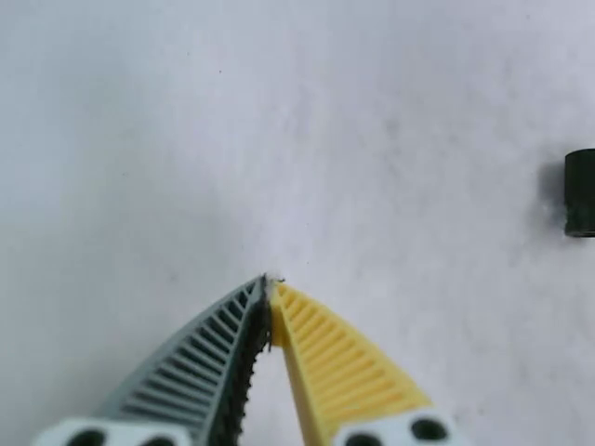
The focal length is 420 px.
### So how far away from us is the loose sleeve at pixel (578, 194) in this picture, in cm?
Roughly 16.5 centimetres from the viewpoint.

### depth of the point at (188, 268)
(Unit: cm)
Maybe 18.9 centimetres.

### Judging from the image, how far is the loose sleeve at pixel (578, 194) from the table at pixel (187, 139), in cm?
Best guess: 16.8 centimetres.

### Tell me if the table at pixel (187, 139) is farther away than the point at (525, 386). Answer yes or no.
yes

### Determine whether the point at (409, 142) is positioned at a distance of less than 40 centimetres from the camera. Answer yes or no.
yes

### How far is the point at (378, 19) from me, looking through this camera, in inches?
I'd estimate 7.8 inches.

